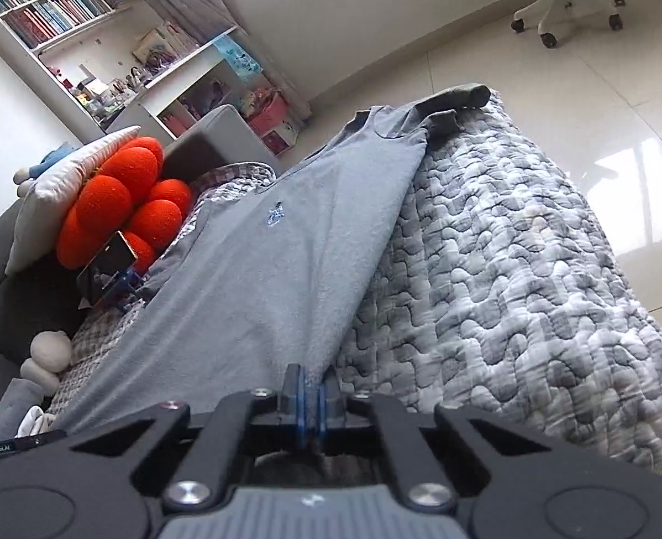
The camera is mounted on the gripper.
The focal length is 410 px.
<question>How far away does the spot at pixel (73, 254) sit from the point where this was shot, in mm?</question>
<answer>The depth is 771 millimeters.</answer>
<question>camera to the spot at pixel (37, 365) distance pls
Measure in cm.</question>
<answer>Roughly 72.1 centimeters.</answer>
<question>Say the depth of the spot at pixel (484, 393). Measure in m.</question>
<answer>Its depth is about 0.205 meters.</answer>
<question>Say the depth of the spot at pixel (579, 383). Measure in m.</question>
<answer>The camera is 0.181 meters from the spot at pixel (579, 383).</answer>
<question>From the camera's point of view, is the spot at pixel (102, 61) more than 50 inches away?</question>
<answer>yes</answer>
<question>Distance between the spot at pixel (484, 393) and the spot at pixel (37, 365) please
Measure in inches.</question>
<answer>Roughly 35.6 inches in a straight line.</answer>
